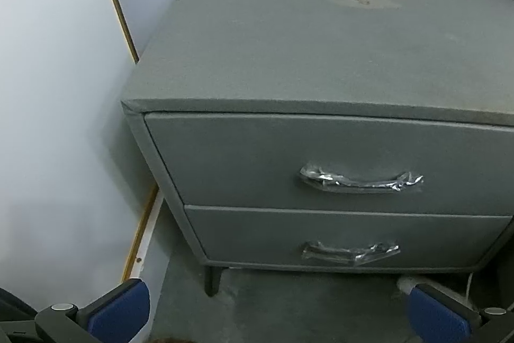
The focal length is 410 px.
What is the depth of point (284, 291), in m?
0.740
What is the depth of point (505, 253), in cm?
59.4
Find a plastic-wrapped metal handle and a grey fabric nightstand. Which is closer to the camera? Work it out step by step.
Plastic-wrapped metal handle: pixel (323, 179), depth ≈ 41.6 cm
Grey fabric nightstand: pixel (267, 81), depth ≈ 36.2 cm
Compare the depths: 36.2 < 41.6
Closer to the camera: grey fabric nightstand
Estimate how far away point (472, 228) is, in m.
0.497
